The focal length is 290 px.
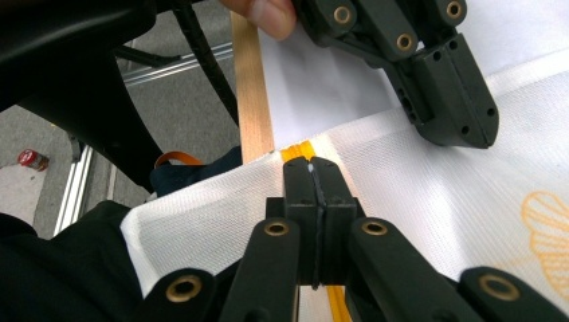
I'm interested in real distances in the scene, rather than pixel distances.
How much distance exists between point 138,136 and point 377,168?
281 millimetres

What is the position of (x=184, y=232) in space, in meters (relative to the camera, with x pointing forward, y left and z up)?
(0.121, 0.041, -0.030)

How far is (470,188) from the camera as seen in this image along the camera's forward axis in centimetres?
10.8

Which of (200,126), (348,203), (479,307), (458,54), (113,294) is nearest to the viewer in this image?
(479,307)

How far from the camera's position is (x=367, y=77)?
0.482 ft

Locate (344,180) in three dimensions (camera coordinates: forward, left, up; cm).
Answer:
(8.2, -1.7, -0.6)

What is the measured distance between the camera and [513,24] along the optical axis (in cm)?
14.2

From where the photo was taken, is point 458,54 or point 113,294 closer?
point 458,54

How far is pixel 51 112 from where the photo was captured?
261 millimetres

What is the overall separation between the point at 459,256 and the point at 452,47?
71 millimetres

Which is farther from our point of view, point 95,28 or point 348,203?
point 95,28

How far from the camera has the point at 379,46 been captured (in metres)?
0.096

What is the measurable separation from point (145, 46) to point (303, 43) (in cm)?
129.2

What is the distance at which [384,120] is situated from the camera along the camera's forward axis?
126 millimetres

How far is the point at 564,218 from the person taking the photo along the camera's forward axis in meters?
0.095

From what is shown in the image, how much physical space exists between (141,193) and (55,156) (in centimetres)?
43.5

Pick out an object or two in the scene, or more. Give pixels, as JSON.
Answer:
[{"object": "zipper", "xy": [299, 150]}]

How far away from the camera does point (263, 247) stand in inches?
2.38
